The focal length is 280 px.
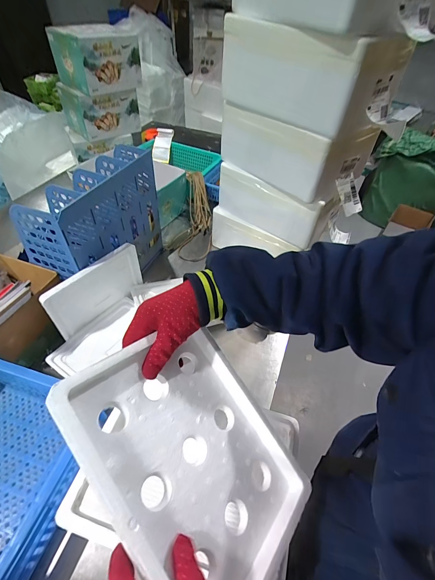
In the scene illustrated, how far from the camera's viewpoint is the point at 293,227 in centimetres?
69.8

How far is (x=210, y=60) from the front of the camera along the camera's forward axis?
1694mm

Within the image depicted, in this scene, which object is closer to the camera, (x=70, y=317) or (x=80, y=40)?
(x=70, y=317)

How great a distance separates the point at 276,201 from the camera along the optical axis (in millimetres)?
681

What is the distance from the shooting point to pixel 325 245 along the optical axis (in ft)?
1.188

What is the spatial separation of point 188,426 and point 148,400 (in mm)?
54

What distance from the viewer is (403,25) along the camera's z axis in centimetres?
41.0

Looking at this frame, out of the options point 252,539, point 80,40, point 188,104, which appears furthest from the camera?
point 188,104

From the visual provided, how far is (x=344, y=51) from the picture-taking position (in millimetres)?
407

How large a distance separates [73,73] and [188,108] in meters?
1.265

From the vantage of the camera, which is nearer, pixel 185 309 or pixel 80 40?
pixel 185 309

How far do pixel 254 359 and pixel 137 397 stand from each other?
41.1 centimetres

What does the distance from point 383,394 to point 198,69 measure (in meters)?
2.083

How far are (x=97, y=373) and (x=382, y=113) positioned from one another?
0.647 meters

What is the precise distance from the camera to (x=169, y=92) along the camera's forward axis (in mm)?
2089

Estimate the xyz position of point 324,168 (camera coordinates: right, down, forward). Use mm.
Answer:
(206, -233, 543)

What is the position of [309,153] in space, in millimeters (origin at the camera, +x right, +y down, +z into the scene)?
(174, -258, 535)

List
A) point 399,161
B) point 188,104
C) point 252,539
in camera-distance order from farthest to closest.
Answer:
point 188,104 > point 399,161 > point 252,539

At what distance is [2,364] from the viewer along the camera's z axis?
1.696ft

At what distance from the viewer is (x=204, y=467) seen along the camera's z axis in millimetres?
308

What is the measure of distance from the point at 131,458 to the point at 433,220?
219.7 cm

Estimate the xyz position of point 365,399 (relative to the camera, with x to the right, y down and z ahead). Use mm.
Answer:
(665, 492, 1272)

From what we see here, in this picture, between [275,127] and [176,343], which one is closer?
[176,343]
